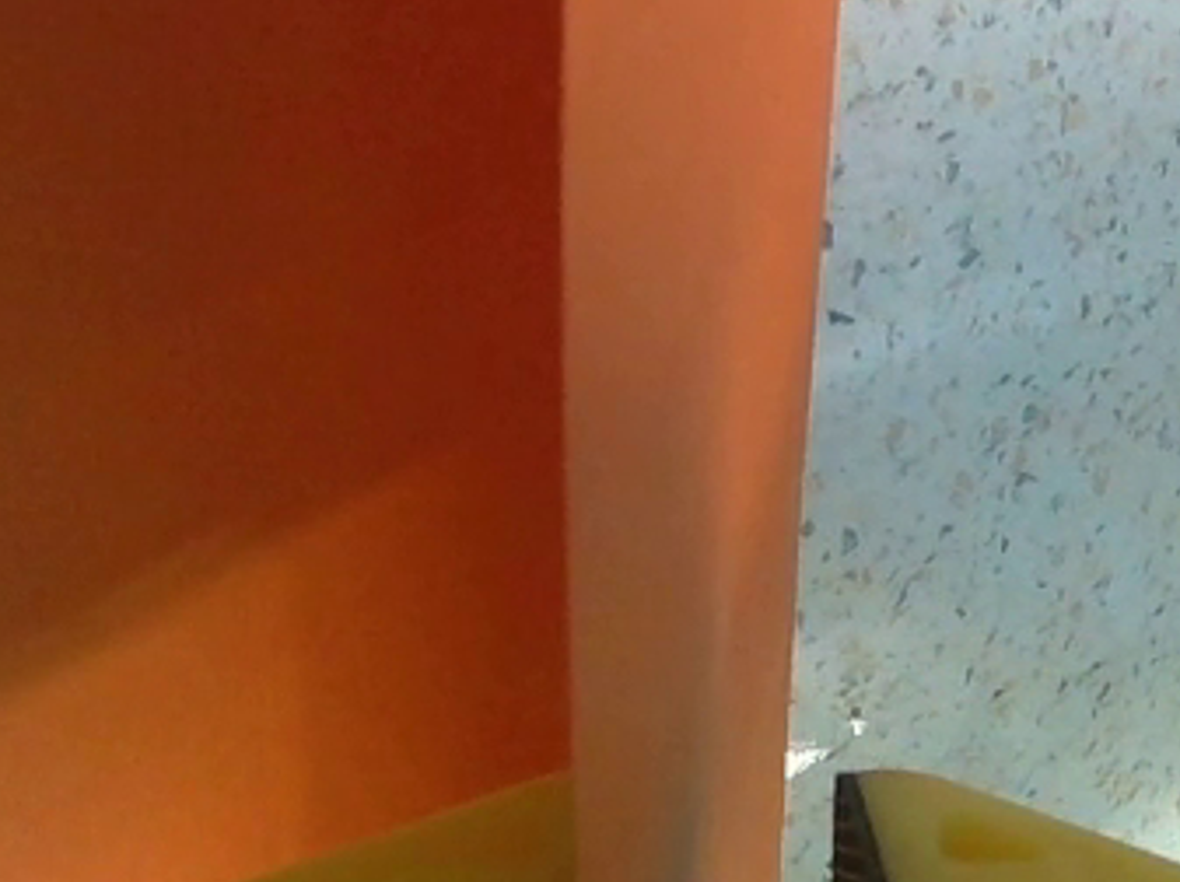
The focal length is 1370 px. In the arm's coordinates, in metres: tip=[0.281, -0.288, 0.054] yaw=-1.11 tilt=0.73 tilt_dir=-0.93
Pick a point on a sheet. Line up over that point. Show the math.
Sheet: pixel (138, 194)
Going straight down, the gripper lands at: (529, 659)
Offset right in the picture: about -0.022 m
Offset up in the picture: about 0.041 m
Picture right, in the arm's axes = (cos(yaw), sin(yaw)) = (cos(-1.11), sin(-1.11)) = (0.445, -0.896)
Picture up, in the arm's axes = (-sin(yaw), cos(yaw)) = (0.896, 0.445)
Move = offset right * picture right + offset up * picture up = -0.022 * (0.445, -0.896) + 0.041 * (0.896, 0.445) = (0.027, 0.038) m
New position = tip + move = (0.281, -0.288) + (0.027, 0.038) = (0.308, -0.250) m
Distance to move = sqrt(0.027^2 + 0.038^2) = 0.047 m
Already lined up (within 0.02 m)? 0.047 >= 0.02, so no
